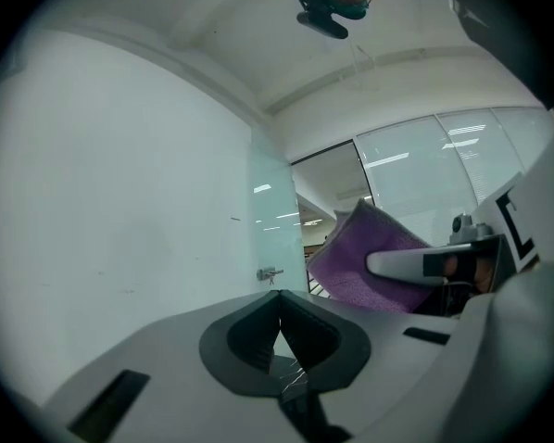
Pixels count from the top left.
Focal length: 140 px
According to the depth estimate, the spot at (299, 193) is 2.10 m from the camera.
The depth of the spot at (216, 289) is 0.76 m.
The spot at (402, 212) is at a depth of 1.09 m.
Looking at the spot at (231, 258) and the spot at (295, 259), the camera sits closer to the spot at (231, 258).
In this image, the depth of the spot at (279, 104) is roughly 1.73 m.
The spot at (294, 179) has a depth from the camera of 1.98 m.
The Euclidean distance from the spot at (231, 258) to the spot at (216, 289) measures 0.22 m.
